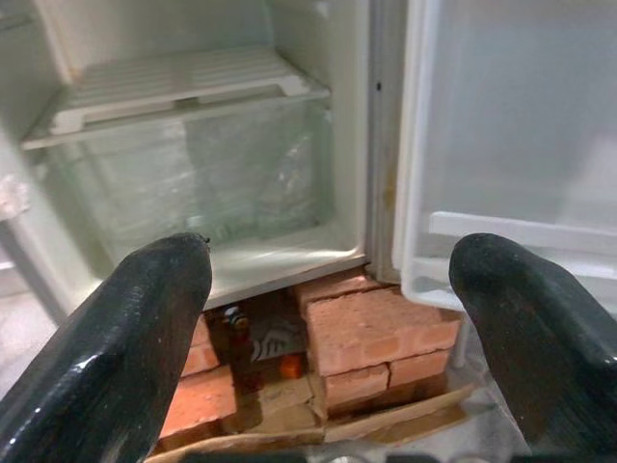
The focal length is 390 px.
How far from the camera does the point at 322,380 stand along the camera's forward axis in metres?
0.59

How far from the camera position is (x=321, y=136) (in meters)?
0.58

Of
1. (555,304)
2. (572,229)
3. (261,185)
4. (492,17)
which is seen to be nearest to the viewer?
(555,304)

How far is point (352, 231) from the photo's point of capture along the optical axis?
0.61 m

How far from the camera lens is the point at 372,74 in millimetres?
434

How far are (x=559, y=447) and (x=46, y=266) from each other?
0.51m

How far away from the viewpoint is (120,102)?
1.533ft

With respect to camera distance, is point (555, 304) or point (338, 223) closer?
point (555, 304)

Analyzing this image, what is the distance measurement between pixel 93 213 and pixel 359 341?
39.8 centimetres

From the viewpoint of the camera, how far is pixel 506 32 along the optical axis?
31.0cm

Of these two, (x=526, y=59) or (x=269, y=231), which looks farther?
(x=269, y=231)

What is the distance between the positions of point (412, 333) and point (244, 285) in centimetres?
24.9

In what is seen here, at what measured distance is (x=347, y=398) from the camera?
601 millimetres

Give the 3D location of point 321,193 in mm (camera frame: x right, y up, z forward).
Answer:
(17, 59, 637)

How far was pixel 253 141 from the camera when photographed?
543 millimetres

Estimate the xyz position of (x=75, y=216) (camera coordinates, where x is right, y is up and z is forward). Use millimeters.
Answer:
(-306, 17, 514)

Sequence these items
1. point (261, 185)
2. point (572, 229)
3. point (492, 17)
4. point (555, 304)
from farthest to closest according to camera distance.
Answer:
point (261, 185) → point (572, 229) → point (492, 17) → point (555, 304)

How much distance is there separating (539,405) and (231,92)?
1.614ft

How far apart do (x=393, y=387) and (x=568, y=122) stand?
1.456ft

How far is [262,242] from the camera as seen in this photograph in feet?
2.08

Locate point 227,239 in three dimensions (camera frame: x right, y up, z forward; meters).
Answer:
(-0.132, -0.015, 0.625)

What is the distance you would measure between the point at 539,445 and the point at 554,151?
0.35m

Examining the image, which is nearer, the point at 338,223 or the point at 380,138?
the point at 380,138
